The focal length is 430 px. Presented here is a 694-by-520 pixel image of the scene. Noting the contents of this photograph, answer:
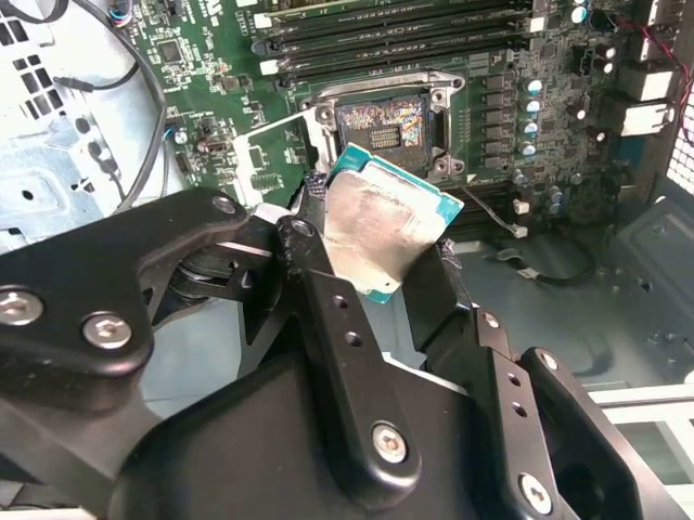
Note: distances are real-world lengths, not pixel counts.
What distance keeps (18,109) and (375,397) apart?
28.1cm

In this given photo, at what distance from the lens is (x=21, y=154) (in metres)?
0.208

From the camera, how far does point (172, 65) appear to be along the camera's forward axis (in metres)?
0.260

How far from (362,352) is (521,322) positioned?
215 millimetres

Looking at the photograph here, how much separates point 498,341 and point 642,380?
0.500 feet

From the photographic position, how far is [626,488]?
0.269ft

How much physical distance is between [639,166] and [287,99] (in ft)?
0.753

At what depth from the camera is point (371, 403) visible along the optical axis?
67 mm

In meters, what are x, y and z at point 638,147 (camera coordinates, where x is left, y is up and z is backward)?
(-0.187, 0.070, -0.271)

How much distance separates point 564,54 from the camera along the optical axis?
251mm

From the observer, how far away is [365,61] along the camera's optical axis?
9.99 inches

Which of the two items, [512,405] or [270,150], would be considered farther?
[270,150]

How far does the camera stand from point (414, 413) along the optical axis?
0.259ft

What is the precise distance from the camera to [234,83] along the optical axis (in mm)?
265

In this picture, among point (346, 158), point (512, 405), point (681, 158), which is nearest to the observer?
point (512, 405)

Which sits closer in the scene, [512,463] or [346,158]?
[512,463]

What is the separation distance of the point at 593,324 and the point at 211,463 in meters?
0.254

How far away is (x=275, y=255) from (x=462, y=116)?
8.23 inches

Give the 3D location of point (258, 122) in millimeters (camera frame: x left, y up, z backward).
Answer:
(56, 88, -279)

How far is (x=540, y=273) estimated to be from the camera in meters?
0.292

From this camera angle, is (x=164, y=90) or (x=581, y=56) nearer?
(x=581, y=56)

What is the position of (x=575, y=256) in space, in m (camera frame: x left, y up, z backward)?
(-0.160, 0.001, -0.297)

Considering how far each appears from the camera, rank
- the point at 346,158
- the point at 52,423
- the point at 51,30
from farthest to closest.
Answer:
the point at 51,30, the point at 346,158, the point at 52,423
